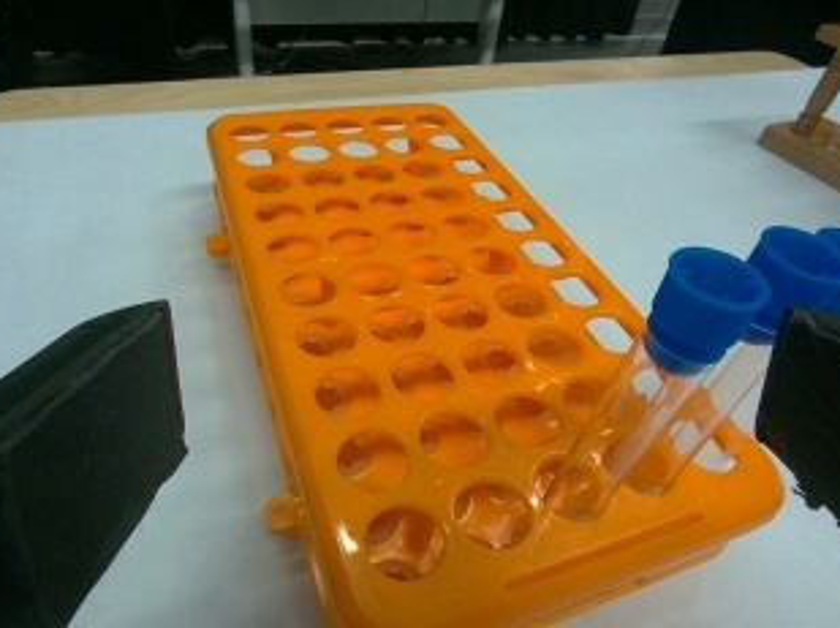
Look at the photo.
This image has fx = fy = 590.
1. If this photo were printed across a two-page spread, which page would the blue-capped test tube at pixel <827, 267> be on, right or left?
right
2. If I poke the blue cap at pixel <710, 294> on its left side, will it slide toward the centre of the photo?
no
